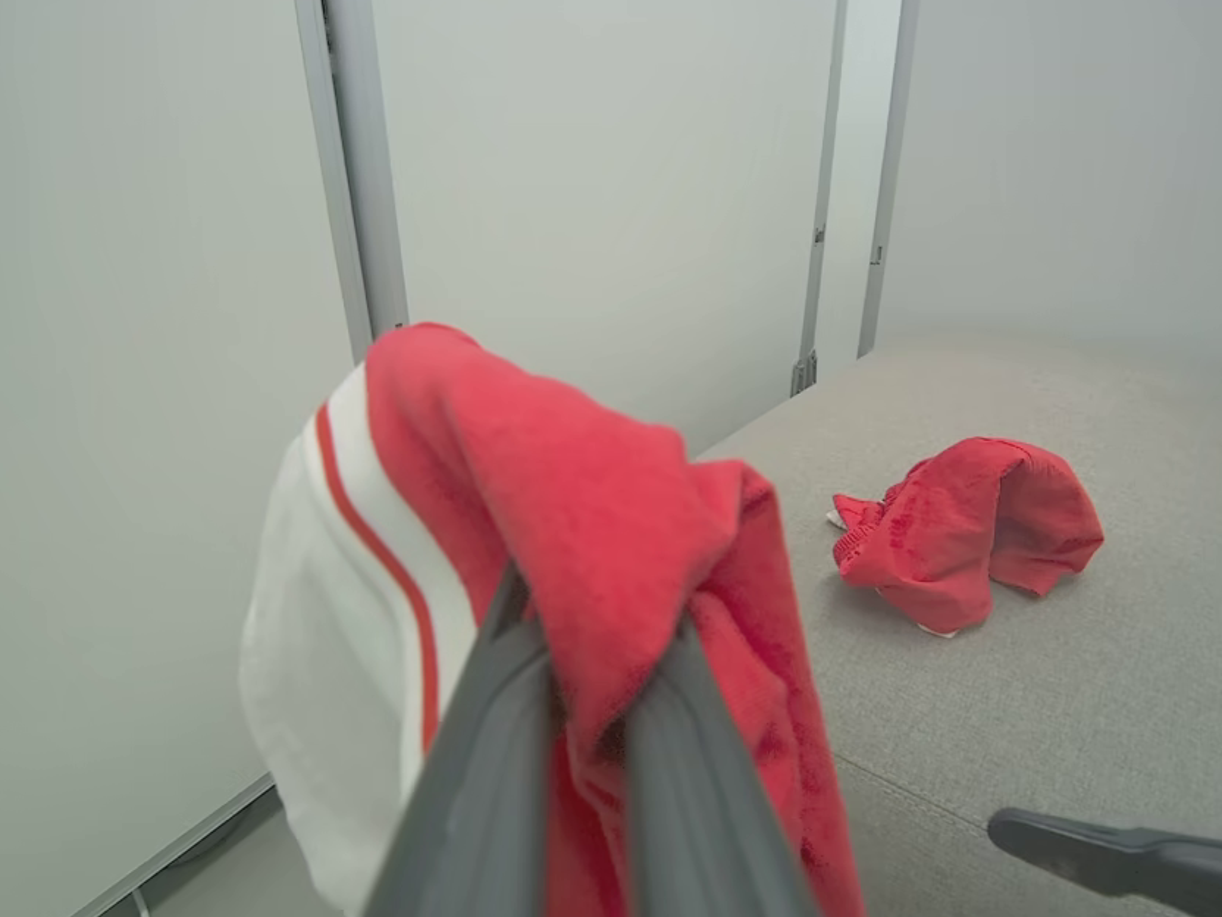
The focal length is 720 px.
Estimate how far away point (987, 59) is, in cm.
120.8
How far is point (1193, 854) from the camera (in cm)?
15.6
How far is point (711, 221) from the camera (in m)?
1.19
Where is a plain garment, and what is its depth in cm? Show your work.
Position in the image: (968, 534)
Edges: (851, 584), (1081, 484)
Apparent size = sqrt((1081 - 851)^2 + (584 - 484)^2) = 251 px
True size: about 17.1 cm
Distance = focal length * true size / apparent size = 720 * 17.1 / 251 = 49.1 cm
